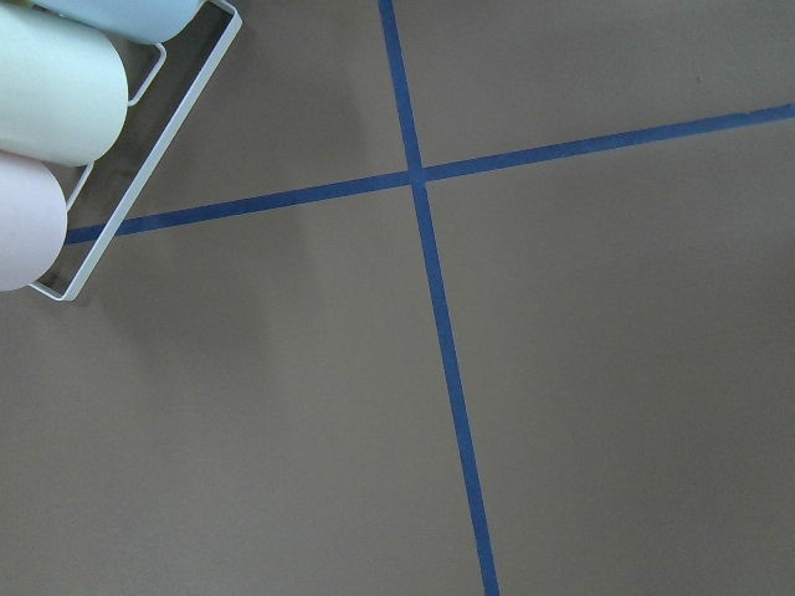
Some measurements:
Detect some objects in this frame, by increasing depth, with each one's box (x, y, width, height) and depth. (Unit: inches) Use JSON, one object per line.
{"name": "white cup", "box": [0, 2, 128, 164], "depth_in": 11.1}
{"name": "white cup", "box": [0, 153, 67, 138], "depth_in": 11.5}

